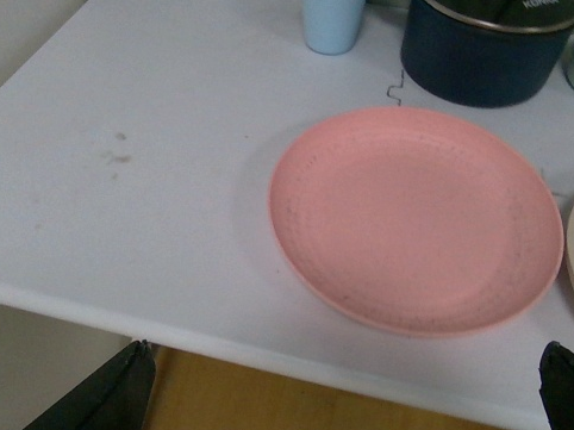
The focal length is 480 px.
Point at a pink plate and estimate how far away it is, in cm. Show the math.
Position in the image: (411, 219)
Opposite edges: (272, 181), (558, 262)
Size in pixels = sqrt((558 - 272)^2 + (262 - 181)^2) = 297 px
Physical size ≈ 22.1 cm
Distance from the camera = focal length * physical size / size in pixels = 480 * 22.1 / 297 = 35.7 cm
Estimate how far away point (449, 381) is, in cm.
31.4
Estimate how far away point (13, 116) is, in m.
0.458
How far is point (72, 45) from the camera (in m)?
0.530
